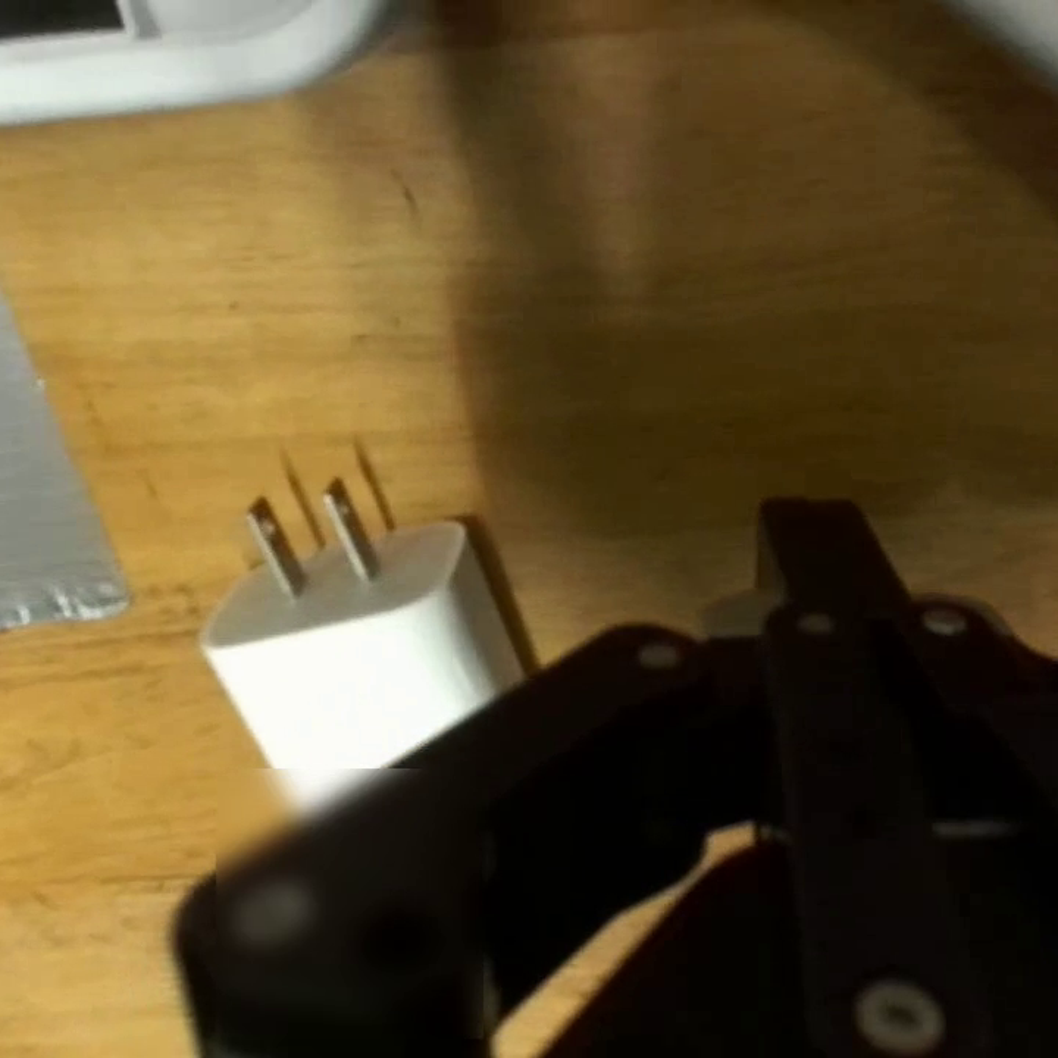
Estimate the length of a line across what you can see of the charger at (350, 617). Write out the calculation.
True span ≈ 4.5 cm
Endpoints: (222, 685), (478, 550)
Span in the image = √((478 − 222)² + (685 − 550)²) = 289 px
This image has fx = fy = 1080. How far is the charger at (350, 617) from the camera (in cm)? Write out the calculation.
Depth = focal length × true span ÷ span in the image = 1080 × 4.5 ÷ 289 = 16.8 cm
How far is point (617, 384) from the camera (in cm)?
17.0
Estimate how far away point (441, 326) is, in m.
0.167
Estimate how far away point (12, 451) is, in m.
0.181
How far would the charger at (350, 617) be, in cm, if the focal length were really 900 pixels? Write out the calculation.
Depth = focal length × true span ÷ span in the image = 900 × 4.5 ÷ 289 = 14.0 cm
